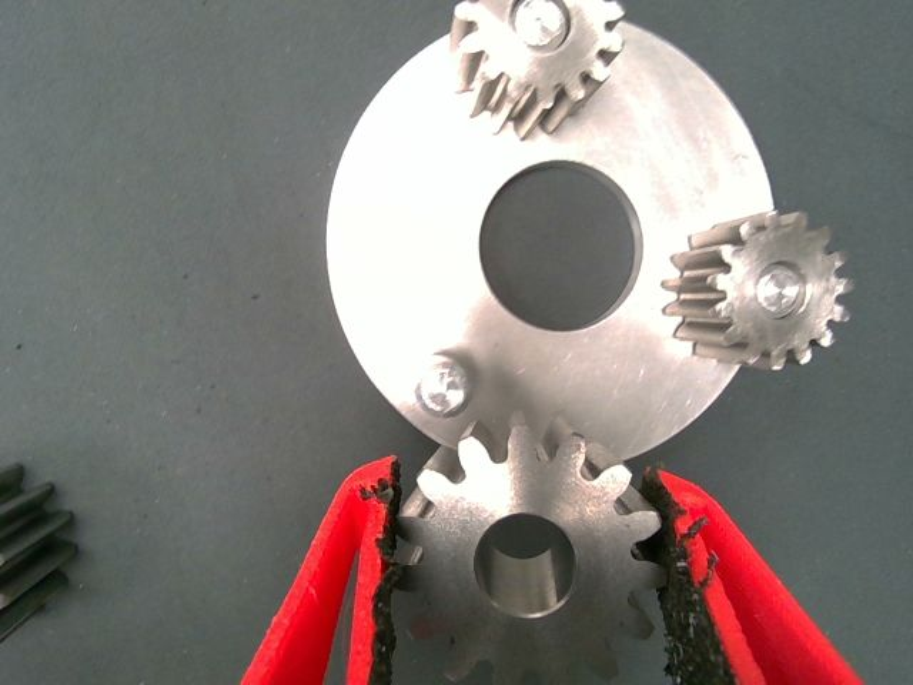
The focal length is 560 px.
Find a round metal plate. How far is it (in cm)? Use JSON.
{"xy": [422, 167], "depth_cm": 16.0}
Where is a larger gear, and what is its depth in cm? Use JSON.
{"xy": [528, 570], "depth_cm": 9.2}
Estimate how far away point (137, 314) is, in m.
0.160
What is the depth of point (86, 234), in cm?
15.7
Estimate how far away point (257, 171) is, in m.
0.162
